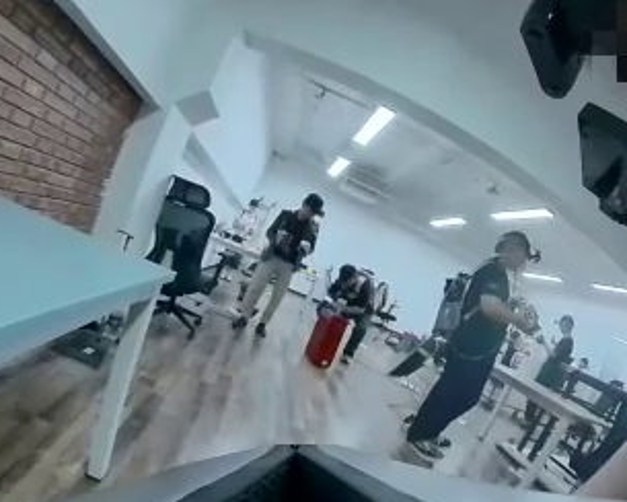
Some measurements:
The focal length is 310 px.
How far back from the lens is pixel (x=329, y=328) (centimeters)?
297.6

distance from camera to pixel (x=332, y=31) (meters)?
1.901

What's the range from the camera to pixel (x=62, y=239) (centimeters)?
60.2

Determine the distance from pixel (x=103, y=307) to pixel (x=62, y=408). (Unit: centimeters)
95.4

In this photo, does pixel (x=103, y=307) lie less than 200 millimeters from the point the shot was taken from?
No.

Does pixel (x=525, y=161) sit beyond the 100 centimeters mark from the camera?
Yes.

